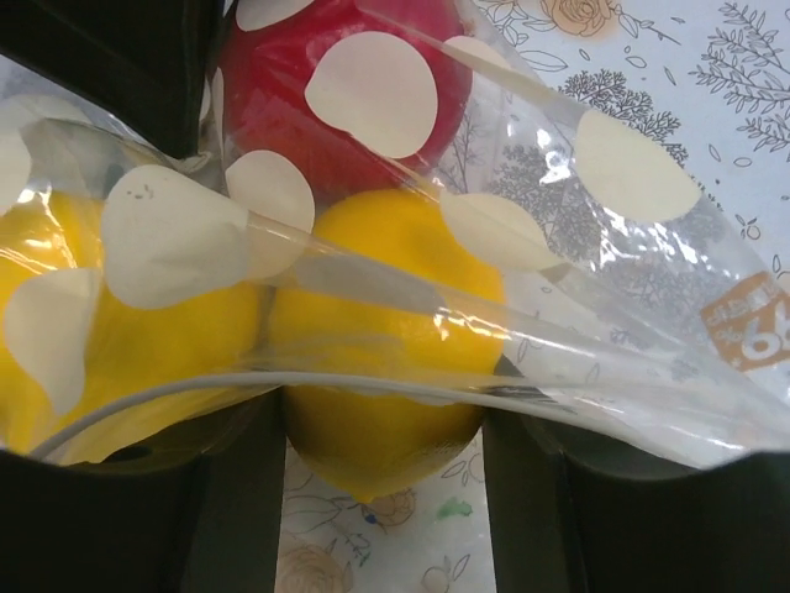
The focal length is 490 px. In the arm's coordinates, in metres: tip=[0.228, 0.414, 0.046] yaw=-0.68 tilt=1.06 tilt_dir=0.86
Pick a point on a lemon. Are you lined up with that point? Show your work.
Lemon: at (372, 445)
Spot straight below the gripper: (390, 364)
Error right in the image ≈ -0.005 m
Error up in the image ≈ -0.021 m
Image right, in the arm's axes = (cos(yaw), sin(yaw)) = (cos(-0.68), sin(-0.68)) = (0.778, -0.629)
Image up, in the arm's axes = (-sin(yaw), cos(yaw)) = (0.629, 0.778)
Move = error right × image right + error up × image up = -0.005 × (0.778, -0.629) + (-0.021) × (0.629, 0.778) = (-0.017, -0.013) m
Goal = tip + move = (0.228, 0.414) + (-0.017, -0.013) = (0.211, 0.401) m
Distance to move = √((-0.017)² + (-0.013)²) = 0.021 m
Lined up (within 0.02 m)? 0.021 ≥ 0.02, so no
